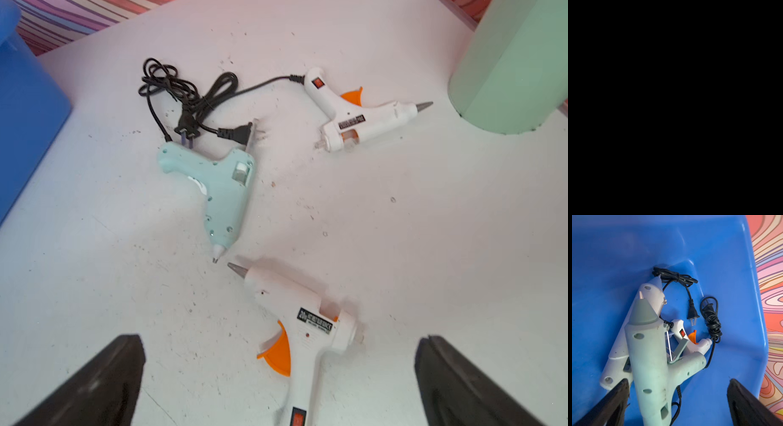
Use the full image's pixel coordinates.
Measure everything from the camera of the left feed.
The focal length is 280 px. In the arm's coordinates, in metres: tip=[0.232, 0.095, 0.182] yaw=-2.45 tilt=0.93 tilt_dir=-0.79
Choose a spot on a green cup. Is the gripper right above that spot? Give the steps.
Green cup: at (543, 51)
Spot straight below the gripper: (310, 348)
Offset right in the image ≈ 0.197 m
Offset up in the image ≈ 0.198 m
Image right, in the arm's axes = (cos(yaw), sin(yaw)) = (cos(-2.45), sin(-2.45)) = (-0.770, -0.638)
Image up, in the arm's axes = (-sin(yaw), cos(yaw)) = (0.638, -0.770)
Move = offset right · image right + offset up · image up = 0.197 · (-0.770, -0.638) + 0.198 · (0.638, -0.770) = (-0.025, -0.278) m
Goal = tip + move = (0.232, 0.095) + (-0.025, -0.278) = (0.207, -0.183) m
Length of the move = √((-0.025)² + (-0.278)²) = 0.279 m
Lined up (within 0.02 m)? 0.279 ≥ 0.02, so no
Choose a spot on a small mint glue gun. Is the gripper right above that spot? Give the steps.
Small mint glue gun: at (226, 192)
Spot straight below the gripper: (310, 348)
Offset right in the image ≈ -0.083 m
Offset up in the image ≈ 0.135 m
Image right, in the arm's axes = (cos(yaw), sin(yaw)) = (cos(-2.45), sin(-2.45)) = (-0.770, -0.638)
Image up, in the arm's axes = (-sin(yaw), cos(yaw)) = (0.638, -0.770)
Move = offset right · image right + offset up · image up = -0.083 · (-0.770, -0.638) + 0.135 · (0.638, -0.770) = (0.150, -0.051) m
Goal = tip + move = (0.232, 0.095) + (0.150, -0.051) = (0.382, 0.044) m
Length of the move = √(0.150² + (-0.051)²) = 0.158 m
Lined up (within 0.02 m)? 0.158 ≥ 0.02, so no
